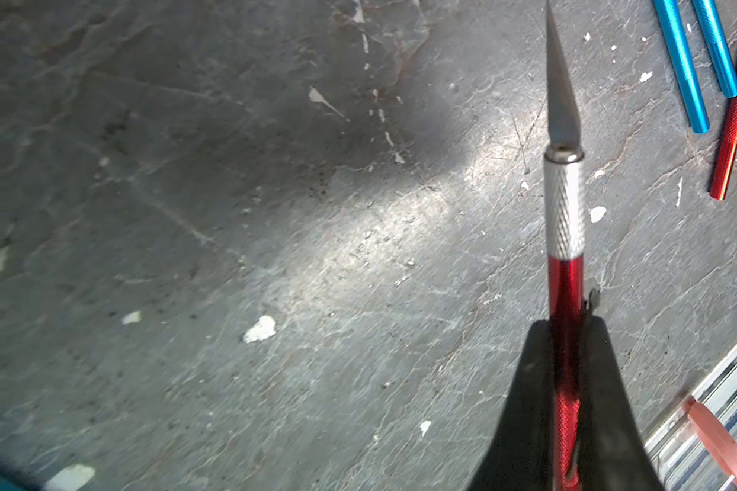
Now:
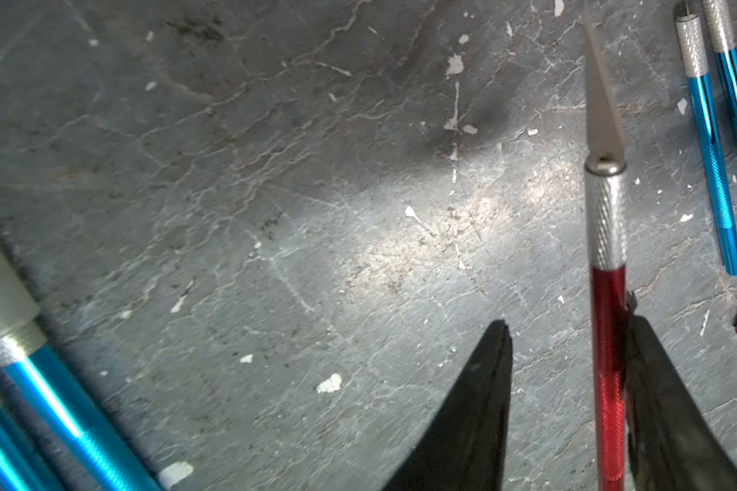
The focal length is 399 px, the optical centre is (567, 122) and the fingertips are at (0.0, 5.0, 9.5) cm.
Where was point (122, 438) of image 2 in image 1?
out of view
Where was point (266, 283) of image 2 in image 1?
[133, 213]
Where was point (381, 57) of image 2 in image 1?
out of view
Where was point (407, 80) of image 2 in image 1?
out of view
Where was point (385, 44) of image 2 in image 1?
out of view
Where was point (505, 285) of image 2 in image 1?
[457, 177]
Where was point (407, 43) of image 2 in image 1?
out of view
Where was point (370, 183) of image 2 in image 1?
[251, 61]
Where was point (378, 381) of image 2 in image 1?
[324, 315]
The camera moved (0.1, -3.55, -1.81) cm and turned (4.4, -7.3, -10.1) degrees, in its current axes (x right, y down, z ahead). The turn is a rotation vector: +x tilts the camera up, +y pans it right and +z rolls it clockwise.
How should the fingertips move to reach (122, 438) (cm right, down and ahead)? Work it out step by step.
Same point in image 1: out of view, so can't triangulate
Depth by eye ≈ 11.9 cm
Right of the camera ≈ -13.3 cm
Down from the camera ≈ 8.9 cm
From the fingertips = (right, down, depth) - fingertips = (-13.3, 8.9, 11.9) - (0.0, 5.0, 9.5) = (-13.3, 3.9, 2.4) cm
Is that point where the fingertips would close? no
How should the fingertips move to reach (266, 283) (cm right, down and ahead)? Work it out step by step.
Same point in image 1: (133, 213)
Lens distortion: small
With the camera's turn undone = (133, 213) rotated by (-4.4, 7.3, 10.1) degrees = (216, 167)
Disparity in y = 167 - 283 = -116 px
Pixels from centre = 167 - 122 = 45 px
Depth = (focal length * move down - pixels from centre * move ahead) / disparity = (399 * (-3.55) - 45 * (-1.81)) / (-116) = (-1416.45 - (-81.45)) / (-116) = -1335 / (-116) = 11.5 cm
Right of the camera ≈ -8.7 cm
Down from the camera ≈ 4.4 cm
From the fingertips = (right, down, depth) - fingertips = (-8.7, 4.4, 11.5) - (0.0, 5.0, 9.5) = (-8.7, -0.6, 2.0) cm
Is that point where the fingertips would close? no
